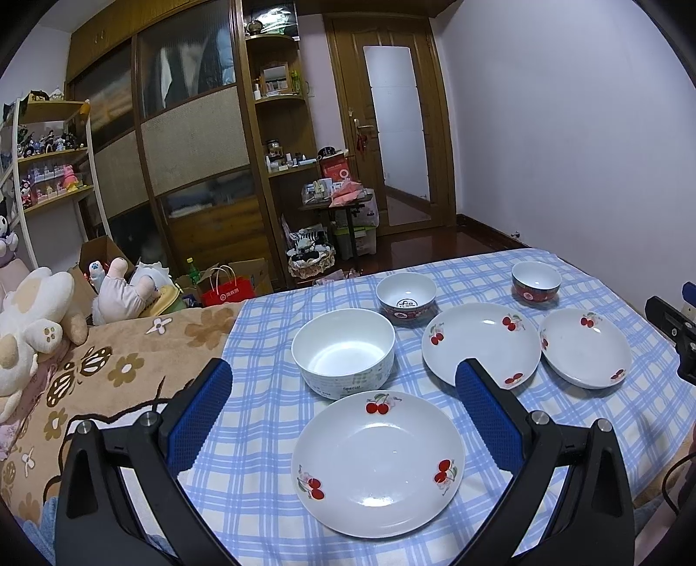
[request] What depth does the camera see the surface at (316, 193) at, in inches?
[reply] 57.0 inches
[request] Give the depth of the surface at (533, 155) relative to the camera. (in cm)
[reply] 117.8 centimeters
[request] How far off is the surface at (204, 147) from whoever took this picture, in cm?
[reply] 118.7 centimeters
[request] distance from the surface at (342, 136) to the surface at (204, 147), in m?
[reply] 1.039 meters
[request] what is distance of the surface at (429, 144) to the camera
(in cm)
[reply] 193.3 centimeters
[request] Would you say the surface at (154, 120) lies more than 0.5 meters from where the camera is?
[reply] yes
